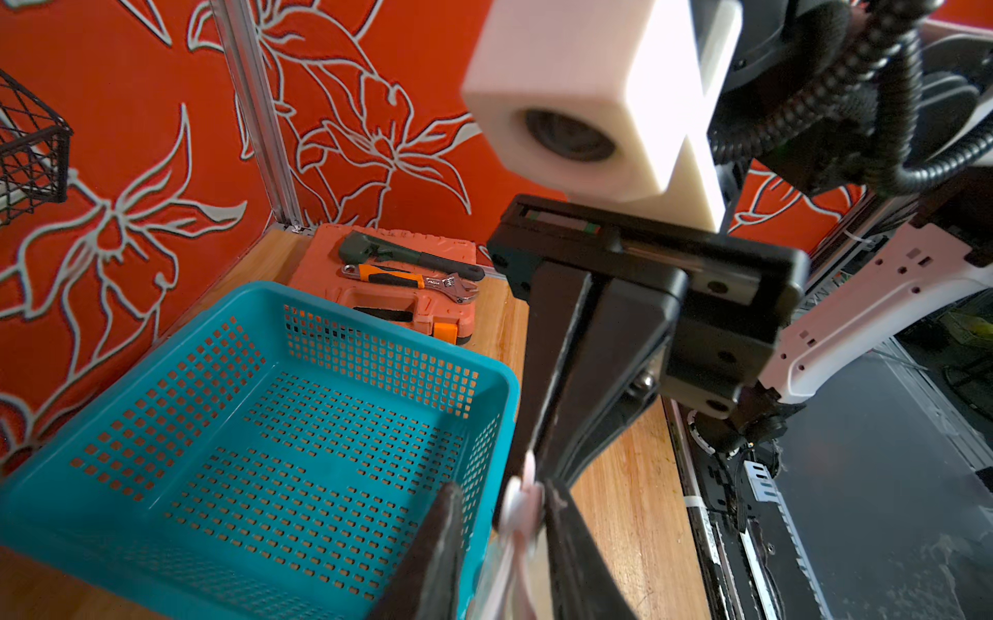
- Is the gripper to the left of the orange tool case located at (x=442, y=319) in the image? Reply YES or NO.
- NO.
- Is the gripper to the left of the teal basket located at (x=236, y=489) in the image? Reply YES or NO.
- NO.
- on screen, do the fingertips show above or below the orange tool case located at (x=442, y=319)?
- Below.
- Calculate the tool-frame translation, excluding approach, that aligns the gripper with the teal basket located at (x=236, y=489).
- Left by 0.280 metres and down by 0.244 metres.
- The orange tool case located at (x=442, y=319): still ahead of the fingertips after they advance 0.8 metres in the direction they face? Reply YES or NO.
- NO.
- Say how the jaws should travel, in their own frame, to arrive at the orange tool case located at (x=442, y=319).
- Left by 0.087 metres, down by 0.168 metres and forward by 0.384 metres.
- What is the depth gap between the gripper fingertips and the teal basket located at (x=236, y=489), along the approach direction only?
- 0.179 metres.
